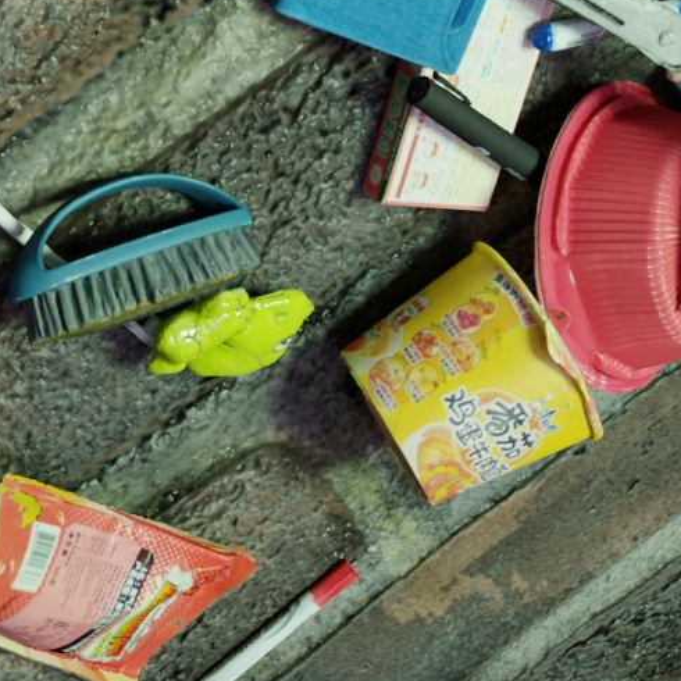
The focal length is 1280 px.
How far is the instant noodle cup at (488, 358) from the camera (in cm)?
76.6
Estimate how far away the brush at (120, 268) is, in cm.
66.1
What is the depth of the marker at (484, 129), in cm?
71.4
